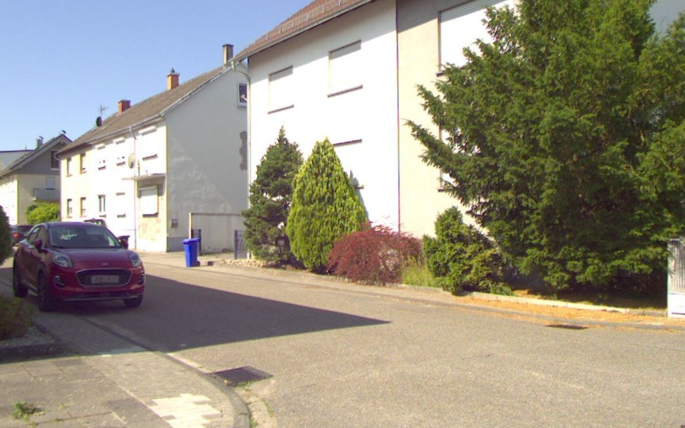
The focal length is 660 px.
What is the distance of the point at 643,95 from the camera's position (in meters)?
10.7

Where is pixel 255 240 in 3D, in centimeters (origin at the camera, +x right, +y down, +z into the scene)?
(-266, 77, 1980)

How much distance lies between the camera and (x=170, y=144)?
100ft

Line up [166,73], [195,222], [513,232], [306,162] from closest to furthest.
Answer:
[513,232] < [306,162] < [195,222] < [166,73]

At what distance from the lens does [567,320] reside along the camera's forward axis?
1037cm

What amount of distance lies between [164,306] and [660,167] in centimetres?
817

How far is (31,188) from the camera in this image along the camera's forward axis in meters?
60.2

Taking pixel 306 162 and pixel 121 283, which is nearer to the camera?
pixel 121 283

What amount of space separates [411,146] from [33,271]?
31.9 feet

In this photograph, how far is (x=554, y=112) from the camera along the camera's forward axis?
31.7 ft

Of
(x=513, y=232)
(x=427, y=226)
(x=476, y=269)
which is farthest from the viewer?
(x=427, y=226)

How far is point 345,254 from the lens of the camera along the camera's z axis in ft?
52.4

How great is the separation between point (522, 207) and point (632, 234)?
6.31 feet

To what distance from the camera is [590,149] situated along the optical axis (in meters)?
10.8

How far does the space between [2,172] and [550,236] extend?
63.8 m

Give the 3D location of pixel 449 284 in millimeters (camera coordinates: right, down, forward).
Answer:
(2144, 1374, 13775)

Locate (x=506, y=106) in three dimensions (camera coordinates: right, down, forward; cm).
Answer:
(259, -166, 1090)

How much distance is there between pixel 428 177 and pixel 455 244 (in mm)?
3766

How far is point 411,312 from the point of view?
1058 cm

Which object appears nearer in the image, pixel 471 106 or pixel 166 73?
pixel 471 106

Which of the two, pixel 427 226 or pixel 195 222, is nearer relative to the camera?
pixel 427 226

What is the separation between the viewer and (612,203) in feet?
42.1

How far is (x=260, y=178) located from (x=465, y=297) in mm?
8622
